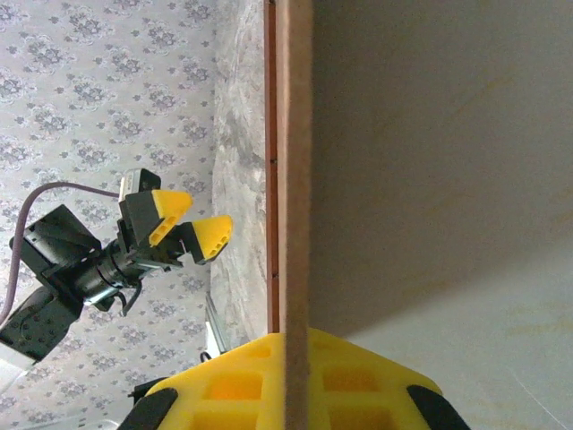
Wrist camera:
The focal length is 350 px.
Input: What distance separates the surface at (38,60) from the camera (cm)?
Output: About 60.4 centimetres.
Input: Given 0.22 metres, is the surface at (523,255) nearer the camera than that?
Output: yes
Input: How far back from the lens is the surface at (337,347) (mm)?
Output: 79 millimetres or so.
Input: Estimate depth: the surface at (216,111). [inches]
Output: Maybe 25.9 inches.
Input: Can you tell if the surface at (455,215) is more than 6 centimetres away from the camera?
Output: yes
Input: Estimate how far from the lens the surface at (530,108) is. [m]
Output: Maybe 0.120 metres.
